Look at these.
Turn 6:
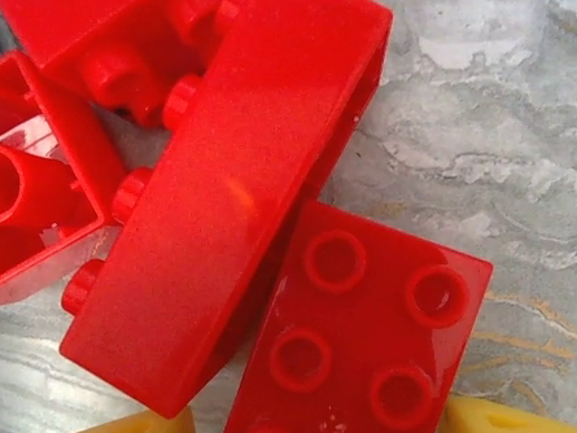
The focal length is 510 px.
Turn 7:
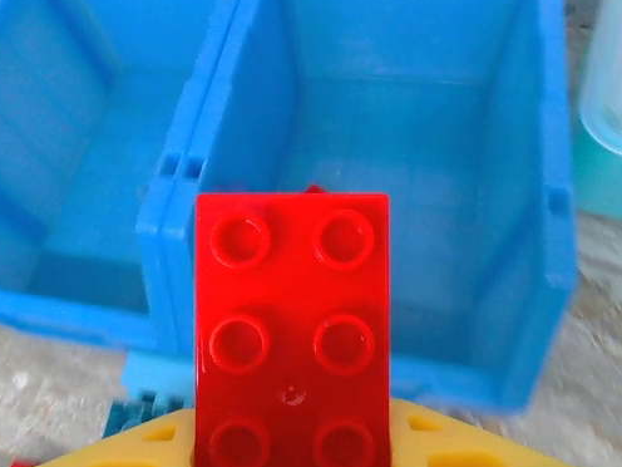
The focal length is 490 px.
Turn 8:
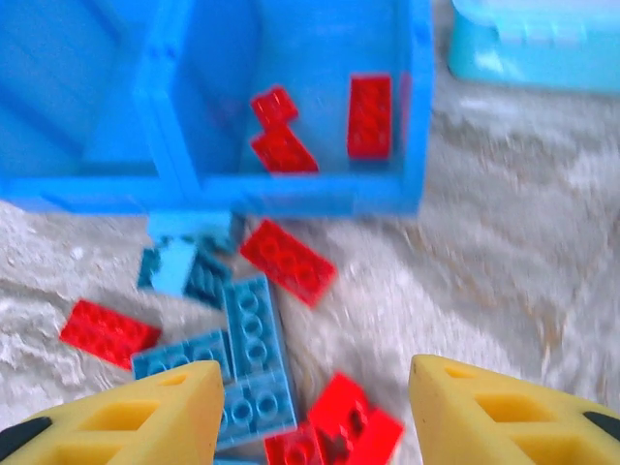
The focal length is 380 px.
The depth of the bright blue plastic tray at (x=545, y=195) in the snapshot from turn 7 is 0.183 m.
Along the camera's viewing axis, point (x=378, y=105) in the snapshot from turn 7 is 0.345 m out.
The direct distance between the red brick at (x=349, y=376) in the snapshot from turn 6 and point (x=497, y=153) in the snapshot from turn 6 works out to 0.052 m.
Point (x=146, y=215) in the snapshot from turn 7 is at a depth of 0.194 m.
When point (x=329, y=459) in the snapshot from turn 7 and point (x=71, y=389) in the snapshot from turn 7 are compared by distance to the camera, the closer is point (x=329, y=459) in the snapshot from turn 7.
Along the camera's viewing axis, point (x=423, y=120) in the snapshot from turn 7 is 0.336 m out.
